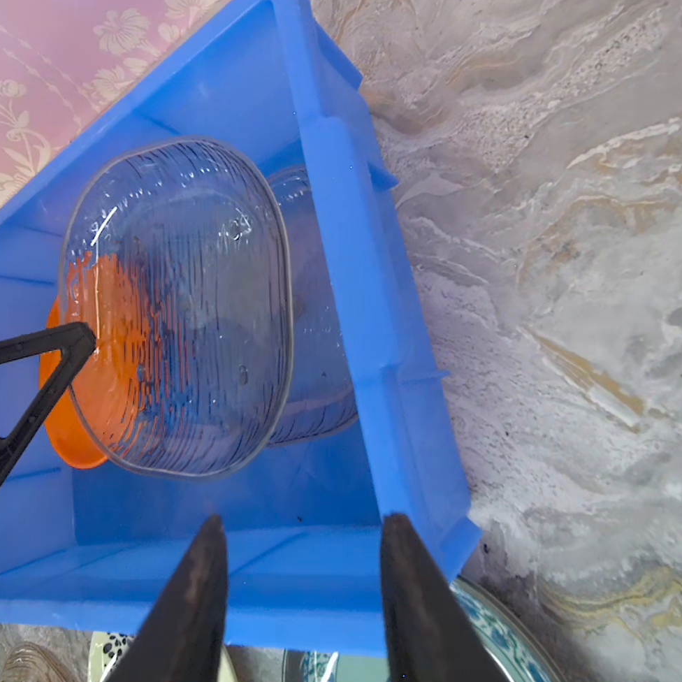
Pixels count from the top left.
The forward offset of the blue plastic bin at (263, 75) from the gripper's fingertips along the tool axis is 20.1 cm.
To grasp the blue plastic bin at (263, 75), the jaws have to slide left.
